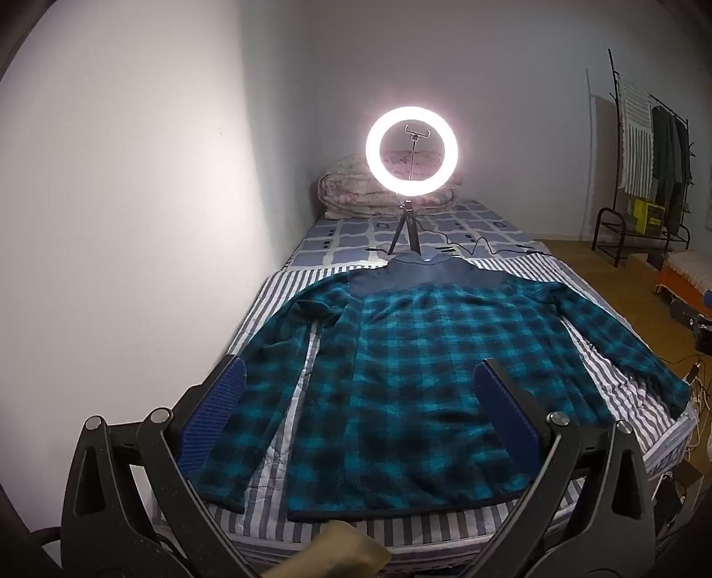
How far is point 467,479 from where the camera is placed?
24.7 centimetres

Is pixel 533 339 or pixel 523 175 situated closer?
pixel 533 339

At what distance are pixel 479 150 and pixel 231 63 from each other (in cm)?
156.8

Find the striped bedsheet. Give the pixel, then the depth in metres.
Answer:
(276, 284), 0.766 metres

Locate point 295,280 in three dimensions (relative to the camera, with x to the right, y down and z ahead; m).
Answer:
(-0.172, -0.009, 0.773)

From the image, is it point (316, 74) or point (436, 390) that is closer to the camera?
point (436, 390)

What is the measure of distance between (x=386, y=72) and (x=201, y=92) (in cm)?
132.2

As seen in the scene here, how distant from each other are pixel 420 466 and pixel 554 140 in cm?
232.2

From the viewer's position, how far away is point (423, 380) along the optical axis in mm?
417

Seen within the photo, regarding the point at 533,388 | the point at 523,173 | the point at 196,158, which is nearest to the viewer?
the point at 533,388

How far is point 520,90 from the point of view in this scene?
1.309 meters

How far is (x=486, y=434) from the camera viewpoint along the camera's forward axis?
0.301 metres

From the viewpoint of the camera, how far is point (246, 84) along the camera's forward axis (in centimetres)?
66.3

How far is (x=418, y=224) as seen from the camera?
1243mm

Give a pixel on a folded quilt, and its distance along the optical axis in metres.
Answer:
(356, 190), 1.335 metres

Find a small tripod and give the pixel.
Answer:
(412, 146)

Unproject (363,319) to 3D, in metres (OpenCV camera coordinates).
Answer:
(0.018, 0.077, 0.579)

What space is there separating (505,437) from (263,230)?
2.743ft

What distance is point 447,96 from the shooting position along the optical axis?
1.372 meters

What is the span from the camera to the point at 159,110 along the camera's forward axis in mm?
339
